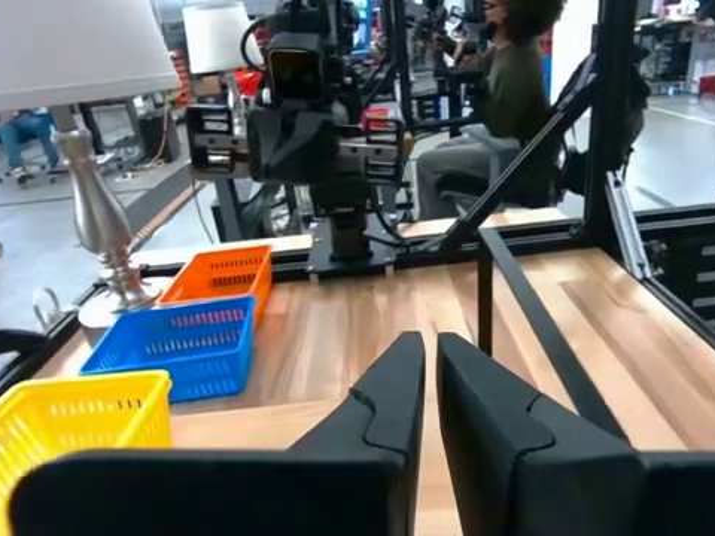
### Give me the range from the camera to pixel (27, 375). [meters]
Roughly 0.571 m.

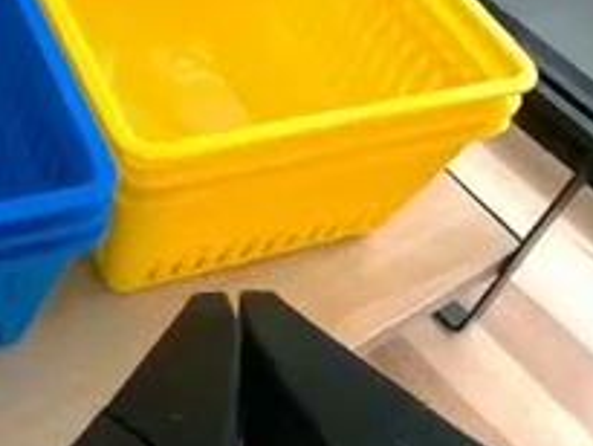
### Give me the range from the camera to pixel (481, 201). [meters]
Roughly 0.321 m.

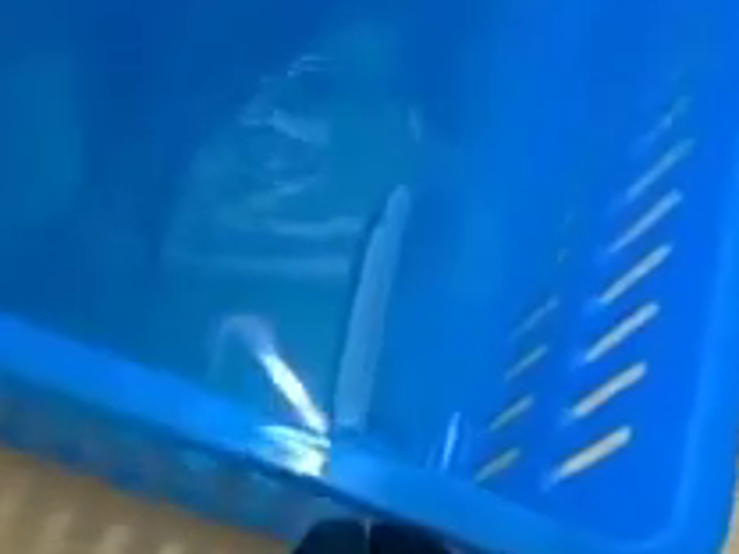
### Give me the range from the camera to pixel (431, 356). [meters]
Roughly 0.169 m.

